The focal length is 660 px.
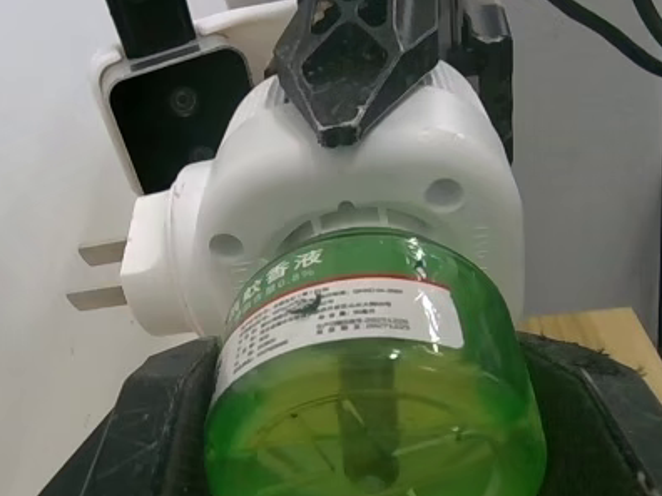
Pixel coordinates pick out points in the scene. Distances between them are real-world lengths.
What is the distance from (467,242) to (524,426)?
36 millimetres

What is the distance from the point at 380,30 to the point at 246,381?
6.1 centimetres

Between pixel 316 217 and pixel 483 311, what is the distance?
3.0 cm

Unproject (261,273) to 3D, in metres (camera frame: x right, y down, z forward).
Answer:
(-0.009, 0.003, 0.089)

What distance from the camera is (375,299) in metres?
0.079

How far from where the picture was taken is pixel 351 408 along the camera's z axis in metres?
0.072

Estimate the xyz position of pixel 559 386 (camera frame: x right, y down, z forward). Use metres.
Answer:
(0.027, 0.016, 0.078)

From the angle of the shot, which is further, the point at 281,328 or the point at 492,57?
the point at 492,57

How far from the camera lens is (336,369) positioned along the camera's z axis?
7.1cm

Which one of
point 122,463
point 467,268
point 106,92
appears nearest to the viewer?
point 122,463

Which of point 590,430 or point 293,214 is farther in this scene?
point 293,214

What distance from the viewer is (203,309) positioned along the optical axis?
0.114 meters

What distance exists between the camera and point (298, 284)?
8.4cm

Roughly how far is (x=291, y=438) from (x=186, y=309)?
0.169 feet

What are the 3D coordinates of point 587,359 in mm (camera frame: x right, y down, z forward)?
(31, 14, 80)

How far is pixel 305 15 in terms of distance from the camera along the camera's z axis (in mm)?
115

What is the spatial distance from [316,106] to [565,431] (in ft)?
0.178

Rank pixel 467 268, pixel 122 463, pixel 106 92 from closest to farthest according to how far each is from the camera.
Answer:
pixel 122 463, pixel 467 268, pixel 106 92

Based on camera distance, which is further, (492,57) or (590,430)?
(492,57)

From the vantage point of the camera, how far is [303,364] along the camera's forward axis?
72mm

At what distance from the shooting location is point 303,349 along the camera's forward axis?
0.073 meters

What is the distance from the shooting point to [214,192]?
0.332ft

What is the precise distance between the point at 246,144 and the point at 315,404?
4.7 cm
